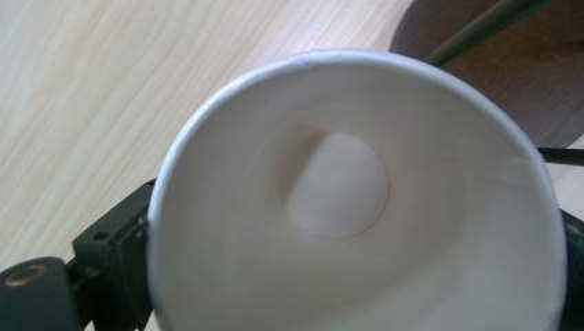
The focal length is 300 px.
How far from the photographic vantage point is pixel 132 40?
17.8cm

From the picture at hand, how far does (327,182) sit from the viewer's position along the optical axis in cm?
16.2

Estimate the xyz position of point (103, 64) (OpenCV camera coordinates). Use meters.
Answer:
(-0.115, -0.062, 0.180)

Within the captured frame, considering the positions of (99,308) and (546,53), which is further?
(546,53)

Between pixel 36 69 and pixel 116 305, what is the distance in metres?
0.195

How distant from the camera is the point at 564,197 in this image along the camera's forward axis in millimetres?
161

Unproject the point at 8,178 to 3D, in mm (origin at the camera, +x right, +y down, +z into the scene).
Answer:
(-182, 8, 191)

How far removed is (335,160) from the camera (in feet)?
0.526

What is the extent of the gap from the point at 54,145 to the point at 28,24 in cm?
7.6

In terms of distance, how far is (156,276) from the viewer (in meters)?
0.068

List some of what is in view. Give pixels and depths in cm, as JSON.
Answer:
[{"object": "empty cup", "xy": [345, 207], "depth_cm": 16.2}]

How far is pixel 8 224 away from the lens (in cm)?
19.3

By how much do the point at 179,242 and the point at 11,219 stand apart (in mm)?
193

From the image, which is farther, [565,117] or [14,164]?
[14,164]

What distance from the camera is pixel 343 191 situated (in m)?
0.162

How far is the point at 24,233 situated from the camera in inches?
7.57

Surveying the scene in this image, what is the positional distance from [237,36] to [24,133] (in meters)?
0.149
